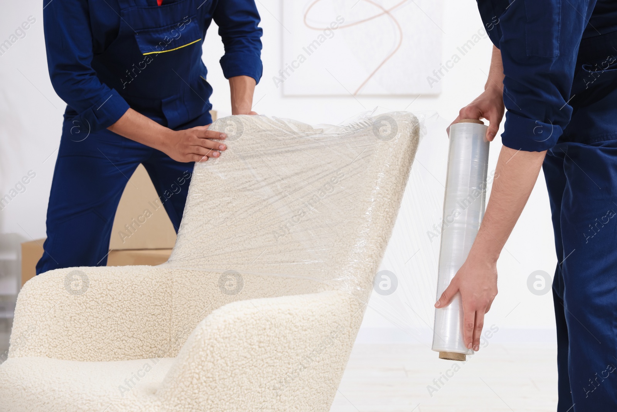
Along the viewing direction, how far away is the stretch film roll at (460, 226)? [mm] approx. 1576 mm
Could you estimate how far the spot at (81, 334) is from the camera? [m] approx. 1.824 m
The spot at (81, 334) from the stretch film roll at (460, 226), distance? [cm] approx. 96.9 cm
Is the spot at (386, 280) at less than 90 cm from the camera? no
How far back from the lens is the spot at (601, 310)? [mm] approx. 1549 mm
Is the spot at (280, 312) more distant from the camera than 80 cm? yes
